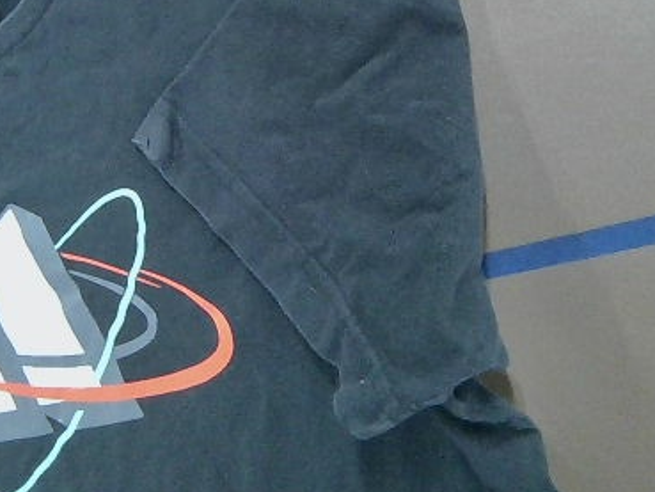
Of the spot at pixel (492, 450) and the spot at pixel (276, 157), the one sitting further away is the spot at pixel (276, 157).
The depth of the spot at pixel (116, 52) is thirty-nine centimetres.
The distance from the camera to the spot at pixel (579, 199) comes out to thirty centimetres.
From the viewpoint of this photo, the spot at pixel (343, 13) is thirty-three centimetres away.
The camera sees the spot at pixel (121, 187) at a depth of thirty-eight centimetres.
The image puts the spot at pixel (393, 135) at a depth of thirty-two centimetres.
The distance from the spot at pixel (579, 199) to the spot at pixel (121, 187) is twenty centimetres.
